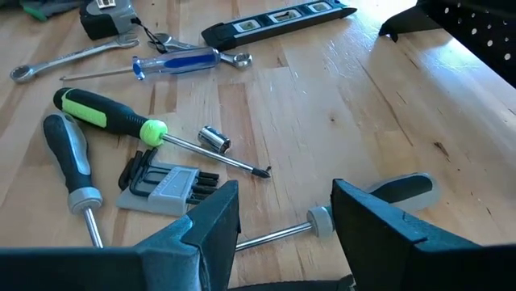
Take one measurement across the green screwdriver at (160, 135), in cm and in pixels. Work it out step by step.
Real size ≈ 20.4 cm
Edge pixels: (56, 93), (261, 177)
Size in the image = √((261 - 56)² + (177 - 93)²) = 222 px
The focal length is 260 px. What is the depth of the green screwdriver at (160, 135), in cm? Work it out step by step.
Distance from the camera = focal length · real size / size in the image = 260 · 20.4 / 222 = 23.9 cm
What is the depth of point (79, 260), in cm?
3.5
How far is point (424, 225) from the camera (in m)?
0.066
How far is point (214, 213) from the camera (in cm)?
7.4
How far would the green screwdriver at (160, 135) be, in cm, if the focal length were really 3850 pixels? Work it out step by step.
Distance from the camera = focal length · real size / size in the image = 3850 · 20.4 / 222 = 353.8 cm
